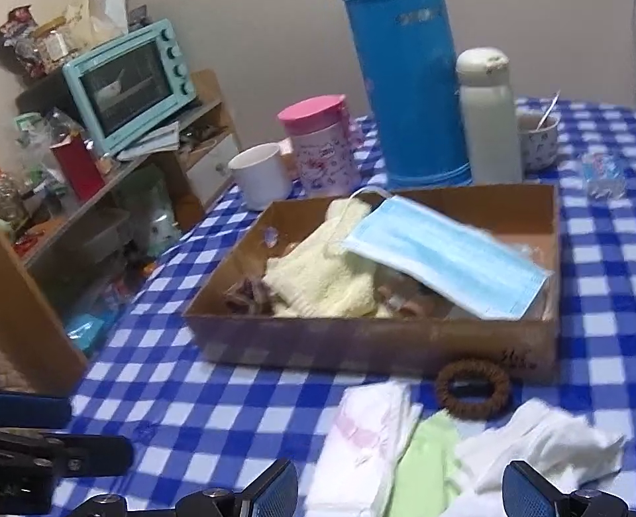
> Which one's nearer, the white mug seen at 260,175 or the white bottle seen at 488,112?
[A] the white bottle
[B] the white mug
A
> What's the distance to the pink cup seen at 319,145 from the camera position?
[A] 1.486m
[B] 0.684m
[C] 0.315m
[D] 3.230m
B
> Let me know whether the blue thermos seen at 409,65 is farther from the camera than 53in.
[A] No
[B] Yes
A
